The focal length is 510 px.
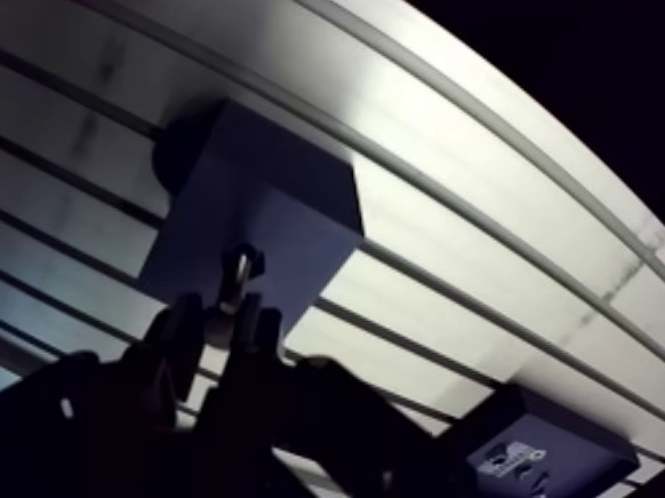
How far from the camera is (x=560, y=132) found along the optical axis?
10.15 inches

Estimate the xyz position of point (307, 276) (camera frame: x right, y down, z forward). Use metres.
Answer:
(-0.011, 0.012, 0.220)

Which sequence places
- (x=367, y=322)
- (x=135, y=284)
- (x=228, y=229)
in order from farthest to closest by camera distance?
(x=367, y=322) → (x=135, y=284) → (x=228, y=229)

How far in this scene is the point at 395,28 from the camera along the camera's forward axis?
0.750 feet

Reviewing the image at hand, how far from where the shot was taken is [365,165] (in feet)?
0.878

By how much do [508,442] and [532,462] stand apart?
0.181ft

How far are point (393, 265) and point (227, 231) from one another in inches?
5.18

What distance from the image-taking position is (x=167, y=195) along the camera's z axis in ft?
0.897

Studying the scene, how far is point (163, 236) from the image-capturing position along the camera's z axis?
205 millimetres

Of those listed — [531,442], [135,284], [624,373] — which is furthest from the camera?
[531,442]

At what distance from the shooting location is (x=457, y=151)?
0.867 ft

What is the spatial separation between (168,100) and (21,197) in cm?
11.6

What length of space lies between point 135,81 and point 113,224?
89 mm

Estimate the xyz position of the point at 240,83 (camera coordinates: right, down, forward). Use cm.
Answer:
(-4.5, -8.3, 24.3)

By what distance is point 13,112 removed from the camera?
0.782 ft

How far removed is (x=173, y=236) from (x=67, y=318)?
0.175 m

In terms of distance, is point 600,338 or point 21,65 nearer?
point 21,65

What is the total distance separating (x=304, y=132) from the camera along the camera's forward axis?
0.841 feet

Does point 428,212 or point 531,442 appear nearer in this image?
point 428,212

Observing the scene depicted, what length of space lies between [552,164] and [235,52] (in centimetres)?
18.6

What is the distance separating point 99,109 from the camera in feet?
0.810

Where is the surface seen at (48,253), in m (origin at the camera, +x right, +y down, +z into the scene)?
(-0.181, 0.002, 0.291)

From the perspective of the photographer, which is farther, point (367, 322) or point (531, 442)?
point (531, 442)
